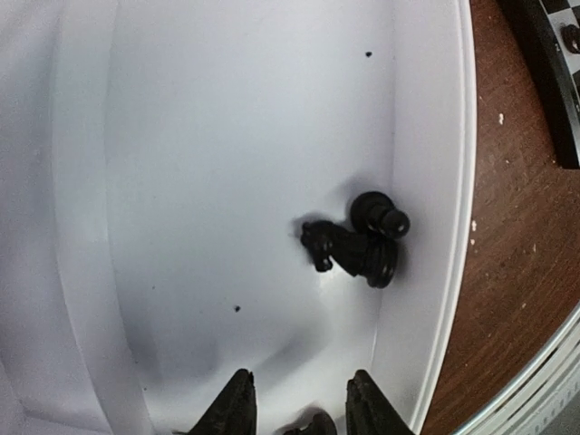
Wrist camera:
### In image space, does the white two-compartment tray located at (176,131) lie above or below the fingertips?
In the picture, the white two-compartment tray located at (176,131) is above the fingertips.

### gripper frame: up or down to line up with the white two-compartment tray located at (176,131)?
You'd move up.

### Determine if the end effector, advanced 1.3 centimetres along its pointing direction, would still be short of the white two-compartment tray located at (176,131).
yes

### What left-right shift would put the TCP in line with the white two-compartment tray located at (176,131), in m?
Should be 0.040 metres left.

